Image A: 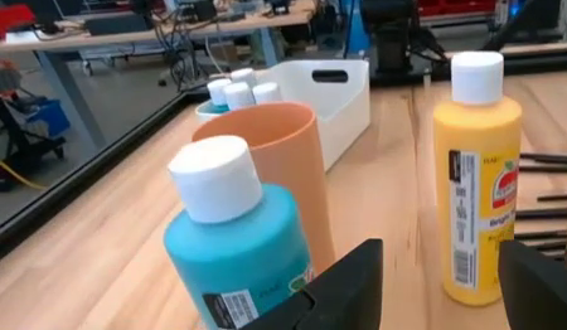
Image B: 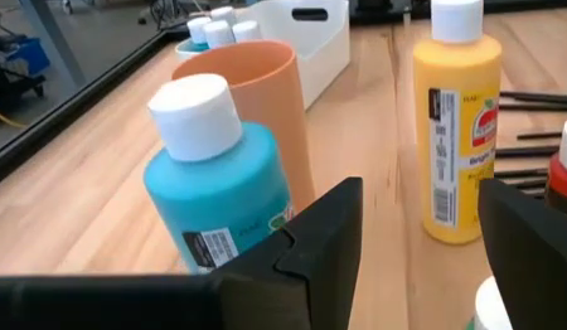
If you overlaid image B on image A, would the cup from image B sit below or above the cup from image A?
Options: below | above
above
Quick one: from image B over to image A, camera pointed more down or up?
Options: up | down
up
